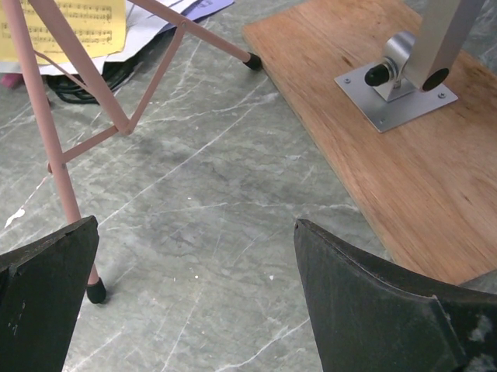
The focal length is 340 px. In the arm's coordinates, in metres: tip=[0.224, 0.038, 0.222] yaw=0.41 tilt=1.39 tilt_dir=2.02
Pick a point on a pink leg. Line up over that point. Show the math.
Pink leg: pixel (59, 160)
Where the gripper would land: (250, 310)
Offset right in the picture: about -0.150 m
Offset up in the picture: about 0.110 m
Picture right, in the arm's axes = (cos(yaw), sin(yaw)) = (cos(0.41), sin(0.41)) = (0.917, 0.399)
Picture up, in the arm's axes = (-sin(yaw), cos(yaw)) = (-0.399, 0.917)
Move = offset right * picture right + offset up * picture up = -0.150 * (0.917, 0.399) + 0.110 * (-0.399, 0.917) = (-0.181, 0.041) m
New position = tip + move = (0.224, 0.038) + (-0.181, 0.041) = (0.043, 0.079) m
Length of the move = sqrt((-0.181)^2 + 0.041^2) = 0.186 m
Lined up to begin with (within 0.02 m)? 0.186 >= 0.02, so no
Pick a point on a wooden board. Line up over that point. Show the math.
Wooden board: pixel (434, 176)
Where the gripper would land: (250, 310)
Offset right in the picture: about 0.199 m
Offset up in the picture: about 0.123 m
Picture right, in the arm's axes = (cos(yaw), sin(yaw)) = (cos(0.41), sin(0.41)) = (0.917, 0.399)
Picture up, in the arm's axes = (-sin(yaw), cos(yaw)) = (-0.399, 0.917)
Move = offset right * picture right + offset up * picture up = 0.199 * (0.917, 0.399) + 0.123 * (-0.399, 0.917) = (0.133, 0.192) m
New position = tip + move = (0.224, 0.038) + (0.133, 0.192) = (0.357, 0.230) m
Length of the move = sqrt(0.133^2 + 0.192^2) = 0.234 m
Lined up to begin with (within 0.02 m)? 0.234 >= 0.02, so no
